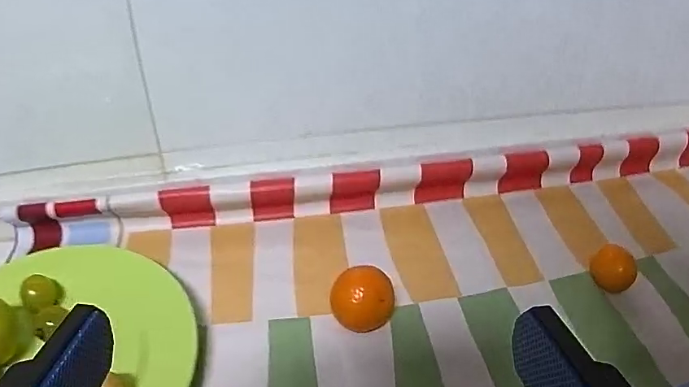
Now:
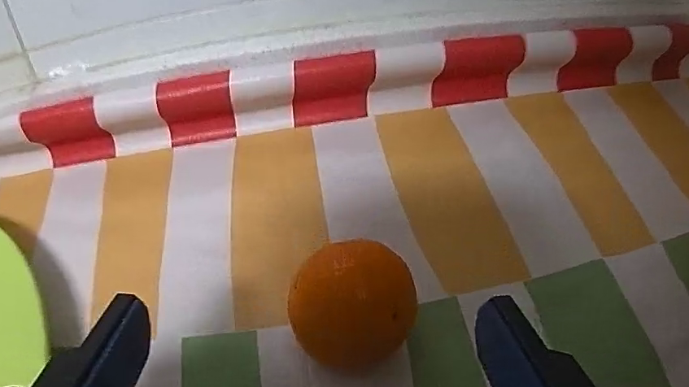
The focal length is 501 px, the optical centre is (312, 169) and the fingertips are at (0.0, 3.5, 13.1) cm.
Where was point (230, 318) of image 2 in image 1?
[295, 311]
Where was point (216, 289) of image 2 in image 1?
[286, 297]
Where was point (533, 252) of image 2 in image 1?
[465, 283]
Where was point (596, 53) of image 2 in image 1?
[530, 166]
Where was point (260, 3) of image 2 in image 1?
[315, 138]
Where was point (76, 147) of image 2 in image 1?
[189, 216]
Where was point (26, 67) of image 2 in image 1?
[159, 162]
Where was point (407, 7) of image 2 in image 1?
[402, 142]
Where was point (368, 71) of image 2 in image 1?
[375, 182]
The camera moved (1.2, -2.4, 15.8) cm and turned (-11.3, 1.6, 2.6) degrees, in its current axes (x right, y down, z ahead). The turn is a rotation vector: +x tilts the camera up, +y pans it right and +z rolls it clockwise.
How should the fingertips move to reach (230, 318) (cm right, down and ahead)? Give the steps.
Match in image 1: (295, 311)
Lens distortion: small
With the camera's turn undone = (295, 311) rotated by (11.3, -1.6, -2.6) degrees = (286, 210)
Disparity in y = 210 − 318 = -108 px
Pixels from centre = 210 − 169 = 41 px
Depth = (focal length × move down − pixels from centre × move ahead) ÷ disparity = (501 × (-2.4) − 41 × 15.8) ÷ (-108) = (-1202.4 − 647.8) ÷ (-108) = -1850.2 ÷ (-108) = 17.1 cm
Right of the camera ≈ -2.9 cm
Down from the camera ≈ 5.3 cm
Offset = (right, down, depth) − fingertips = (-2.9, 5.3, 17.1) − (0.0, 3.5, 13.1) = (-2.9, 1.8, 4.0) cm
Would closing now pinch that exact spot? no
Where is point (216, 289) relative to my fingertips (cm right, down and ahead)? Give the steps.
Match in image 1: (286, 297)
Lens distortion: small
With the camera's turn undone = (286, 297) rotated by (11.3, -1.6, -2.6) degrees = (276, 197)
Disparity in y = 197 − 289 = -92 px
Pixels from centre = 197 − 169 = 28 px
Depth = (focal length × move down − pixels from centre × move ahead) ÷ disparity = (501 × (-2.4) − 28 × 15.8) ÷ (-92) = (-1202.4 − 442.4) ÷ (-92) = -1644.8 ÷ (-92) = 17.9 cm
Right of the camera ≈ -3.5 cm
Down from the camera ≈ 4.4 cm
Offset = (right, down, depth) − fingertips = (-3.5, 4.4, 17.9) − (0.0, 3.5, 13.1) = (-3.5, 0.9, 4.8) cm
Would closing now pinch that exact spot? no
